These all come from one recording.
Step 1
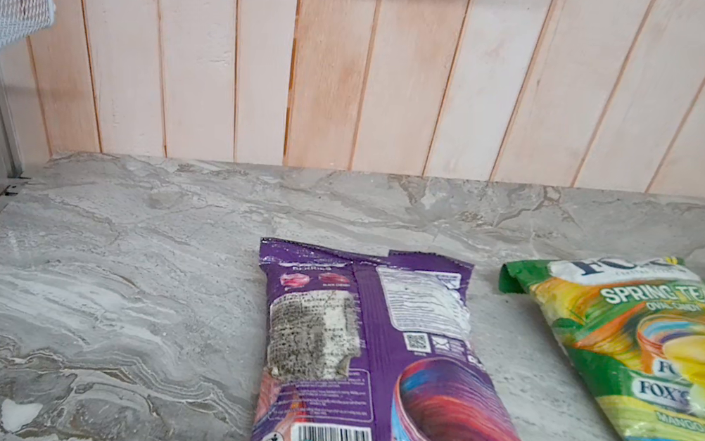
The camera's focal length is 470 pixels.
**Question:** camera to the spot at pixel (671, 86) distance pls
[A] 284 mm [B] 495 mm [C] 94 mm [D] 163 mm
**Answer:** [B]

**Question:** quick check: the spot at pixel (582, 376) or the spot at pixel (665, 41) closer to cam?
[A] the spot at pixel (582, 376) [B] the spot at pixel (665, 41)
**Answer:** [A]

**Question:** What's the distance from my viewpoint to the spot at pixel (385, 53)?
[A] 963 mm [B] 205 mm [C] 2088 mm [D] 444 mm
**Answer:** [D]

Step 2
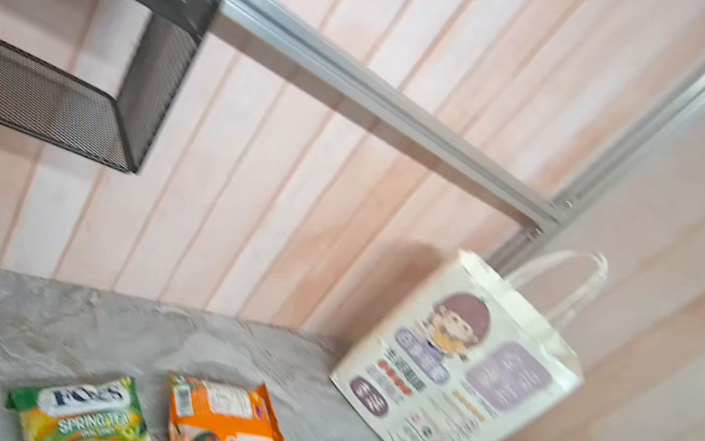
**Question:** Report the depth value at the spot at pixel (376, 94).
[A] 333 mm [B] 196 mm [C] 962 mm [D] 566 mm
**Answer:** [D]

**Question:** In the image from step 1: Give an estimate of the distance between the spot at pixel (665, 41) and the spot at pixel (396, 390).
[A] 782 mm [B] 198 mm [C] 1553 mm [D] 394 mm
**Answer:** [D]

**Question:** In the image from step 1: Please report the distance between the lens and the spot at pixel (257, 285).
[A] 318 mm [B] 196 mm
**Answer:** [A]

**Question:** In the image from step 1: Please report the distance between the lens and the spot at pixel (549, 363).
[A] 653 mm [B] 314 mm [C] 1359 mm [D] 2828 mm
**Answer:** [B]

